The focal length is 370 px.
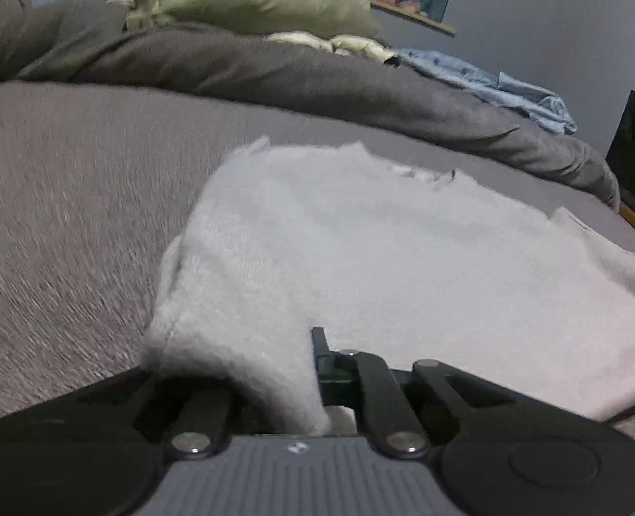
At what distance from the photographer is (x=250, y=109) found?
1.891 feet

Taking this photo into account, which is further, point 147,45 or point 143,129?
point 147,45

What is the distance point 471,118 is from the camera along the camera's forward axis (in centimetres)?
67.1

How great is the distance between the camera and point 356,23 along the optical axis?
0.87 meters

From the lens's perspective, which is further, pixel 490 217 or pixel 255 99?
pixel 255 99

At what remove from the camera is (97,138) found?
0.38m

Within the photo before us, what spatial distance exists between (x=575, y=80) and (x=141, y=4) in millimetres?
2560

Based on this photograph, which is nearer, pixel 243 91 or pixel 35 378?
pixel 35 378

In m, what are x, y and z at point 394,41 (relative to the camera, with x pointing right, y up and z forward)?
(0.535, 1.441, 2.111)

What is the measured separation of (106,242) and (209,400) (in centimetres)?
22.1

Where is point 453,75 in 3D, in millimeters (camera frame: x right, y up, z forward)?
(446, 582, 1016)

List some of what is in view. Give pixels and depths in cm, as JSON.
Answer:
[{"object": "grey bed cover", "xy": [19, 225], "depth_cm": 22.7}, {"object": "light blue cloth", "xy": [499, 87], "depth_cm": 97.5}, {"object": "rumpled dark grey duvet", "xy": [239, 64], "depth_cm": 56.8}, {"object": "small white knit garment", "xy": [387, 255], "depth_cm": 27.5}]

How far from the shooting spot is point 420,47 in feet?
7.02

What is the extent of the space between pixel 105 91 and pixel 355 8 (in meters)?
0.74

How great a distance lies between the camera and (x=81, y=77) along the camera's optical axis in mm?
530

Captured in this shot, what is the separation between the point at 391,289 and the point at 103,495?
0.717 feet

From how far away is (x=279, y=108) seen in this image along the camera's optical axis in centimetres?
61.5

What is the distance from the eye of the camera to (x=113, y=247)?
9.52 inches
